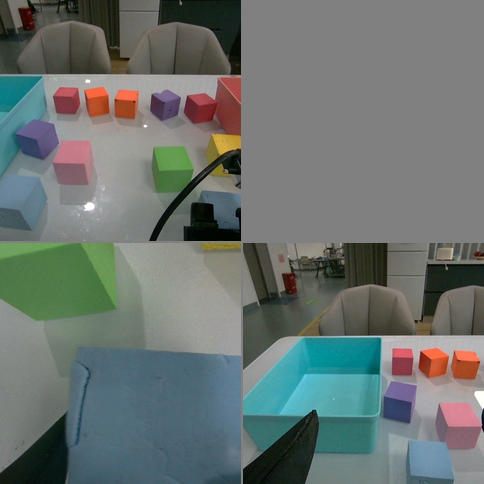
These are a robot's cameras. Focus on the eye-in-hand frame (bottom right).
Q1. Can you measure the surface at 252,380 to the surface at 297,448? Use cm.
A1. 60.1

Q2. Can you measure the surface at 383,296 to the surface at 358,334? Use cm.
A2. 23.1

Q3. Can you measure the surface at 340,316 to the surface at 380,297? Use cm.
A3. 22.5

Q4. Who's closer to the camera, the surface at 380,297 or the surface at 404,338?
A4. surface at 404,338

Q5. In this photo, does the surface at 340,316 lie less than 200 centimeters from the point the shot was taken from? (Y/N)
A5. Y.

Q6. Depth of the surface at 252,380 from the viewer? Use cm.
A6. 60.1

